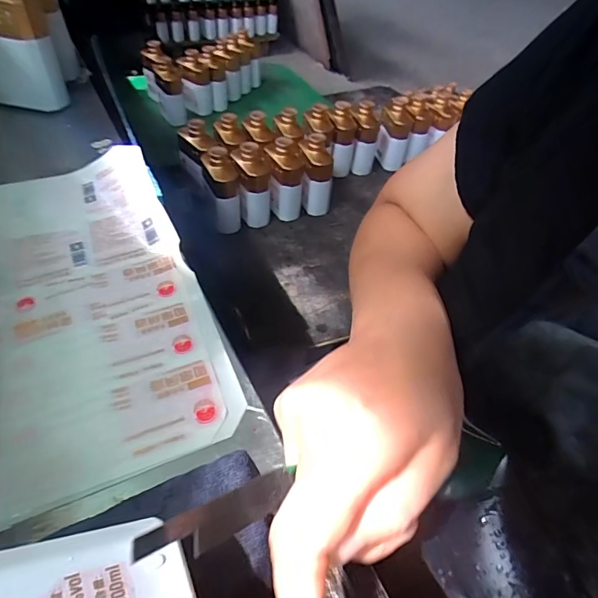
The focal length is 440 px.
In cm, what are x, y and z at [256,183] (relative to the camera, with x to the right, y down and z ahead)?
(-8.7, -24.0, 92.0)

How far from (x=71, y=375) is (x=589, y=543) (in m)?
0.348

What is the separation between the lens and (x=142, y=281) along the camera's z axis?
1.397 ft

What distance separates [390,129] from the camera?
112.5 cm

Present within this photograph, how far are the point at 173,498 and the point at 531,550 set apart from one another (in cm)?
16.3

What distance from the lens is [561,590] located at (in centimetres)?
18.8

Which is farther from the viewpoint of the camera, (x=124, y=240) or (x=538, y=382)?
(x=124, y=240)

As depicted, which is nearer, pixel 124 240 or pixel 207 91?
pixel 124 240

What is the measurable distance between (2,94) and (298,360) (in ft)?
1.914

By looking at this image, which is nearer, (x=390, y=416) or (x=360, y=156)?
(x=390, y=416)

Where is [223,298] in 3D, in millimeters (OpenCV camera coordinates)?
(-164, -2, 962)

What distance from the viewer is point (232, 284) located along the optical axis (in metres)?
0.974

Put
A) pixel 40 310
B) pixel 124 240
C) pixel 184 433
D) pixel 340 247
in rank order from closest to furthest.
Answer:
pixel 184 433 < pixel 40 310 < pixel 124 240 < pixel 340 247

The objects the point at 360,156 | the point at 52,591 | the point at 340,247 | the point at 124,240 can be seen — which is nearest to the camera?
the point at 52,591

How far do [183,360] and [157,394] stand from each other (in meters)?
0.035

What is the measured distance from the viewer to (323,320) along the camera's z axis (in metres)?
0.831

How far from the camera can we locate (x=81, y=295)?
41.1cm

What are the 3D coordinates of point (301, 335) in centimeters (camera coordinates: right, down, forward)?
(0.5, 6.6, 80.0)

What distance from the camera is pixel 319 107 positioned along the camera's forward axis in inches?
42.23

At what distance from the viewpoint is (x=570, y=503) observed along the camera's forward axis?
0.181 meters

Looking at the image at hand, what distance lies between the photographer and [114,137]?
592mm

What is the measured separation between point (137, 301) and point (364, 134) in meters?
0.866

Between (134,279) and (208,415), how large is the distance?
0.167 meters
